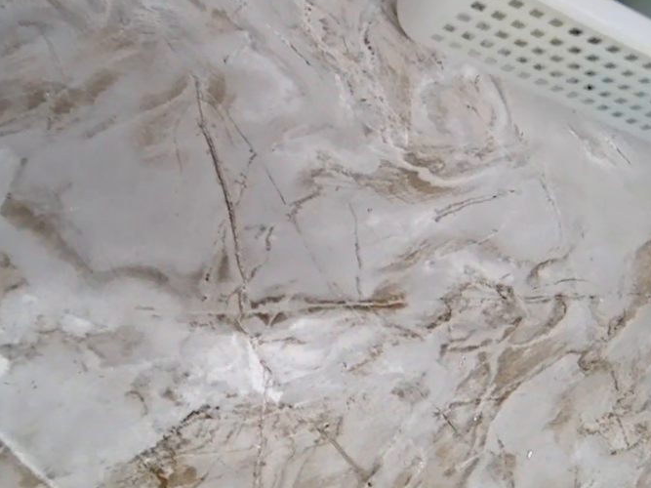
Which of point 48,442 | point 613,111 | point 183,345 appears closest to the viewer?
point 48,442

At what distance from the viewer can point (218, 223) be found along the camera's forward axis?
0.986 feet

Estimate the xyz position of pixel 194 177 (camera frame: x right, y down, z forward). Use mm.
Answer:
(-58, -26, 302)

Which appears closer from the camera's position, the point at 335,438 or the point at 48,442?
the point at 48,442

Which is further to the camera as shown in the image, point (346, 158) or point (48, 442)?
point (346, 158)

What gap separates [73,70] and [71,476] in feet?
0.524

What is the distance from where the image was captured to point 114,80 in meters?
0.301

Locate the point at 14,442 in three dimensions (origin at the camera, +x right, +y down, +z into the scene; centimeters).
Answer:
(-12.0, 7.3, 25.1)

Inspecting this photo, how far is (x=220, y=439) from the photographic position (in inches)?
10.88

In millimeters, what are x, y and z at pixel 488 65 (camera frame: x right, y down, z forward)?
(87, -85, 358)

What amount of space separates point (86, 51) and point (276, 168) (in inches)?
3.66

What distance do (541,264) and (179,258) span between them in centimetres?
18.9

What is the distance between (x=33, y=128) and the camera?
0.933 feet

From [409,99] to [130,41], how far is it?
0.450 ft

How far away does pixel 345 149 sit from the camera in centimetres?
33.1

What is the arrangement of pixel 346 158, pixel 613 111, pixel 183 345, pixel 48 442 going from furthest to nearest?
pixel 613 111, pixel 346 158, pixel 183 345, pixel 48 442

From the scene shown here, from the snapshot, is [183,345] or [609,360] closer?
[183,345]

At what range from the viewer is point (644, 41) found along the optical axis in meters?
0.296

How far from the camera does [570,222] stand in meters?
0.364

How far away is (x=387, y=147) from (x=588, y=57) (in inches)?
4.07

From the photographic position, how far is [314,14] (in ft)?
1.128

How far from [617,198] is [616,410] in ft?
0.377

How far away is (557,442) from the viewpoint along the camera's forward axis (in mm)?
326
